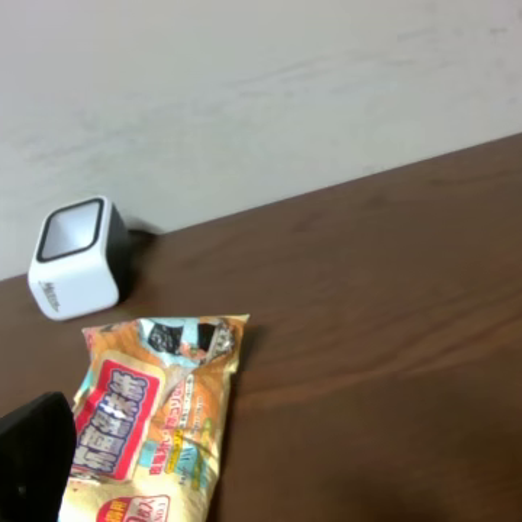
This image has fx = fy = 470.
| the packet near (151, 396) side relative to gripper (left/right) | left |
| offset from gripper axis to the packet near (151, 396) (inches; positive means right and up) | [-4, -6] |
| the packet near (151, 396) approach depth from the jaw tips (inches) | 7 |
